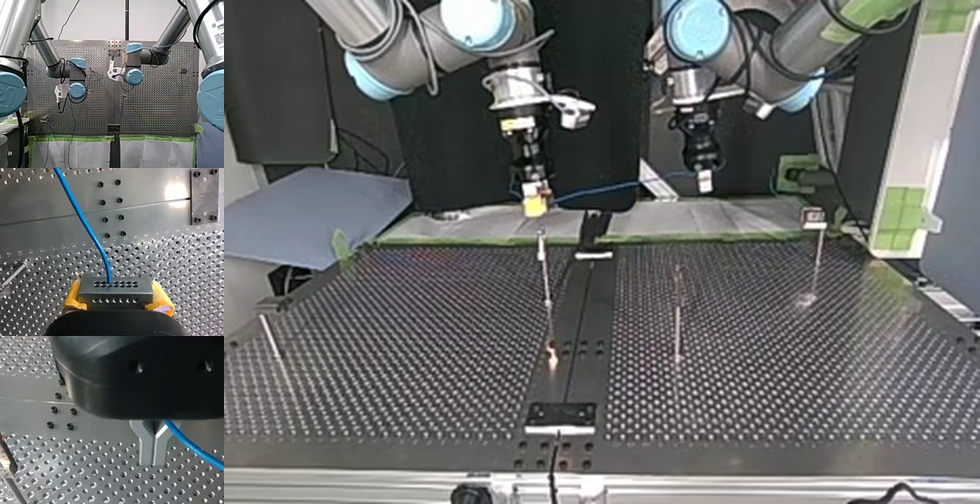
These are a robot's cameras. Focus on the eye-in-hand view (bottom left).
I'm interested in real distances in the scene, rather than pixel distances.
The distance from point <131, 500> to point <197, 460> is 115 millimeters.
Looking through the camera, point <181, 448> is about 452 millimeters away.
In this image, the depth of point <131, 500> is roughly 404 millimeters.
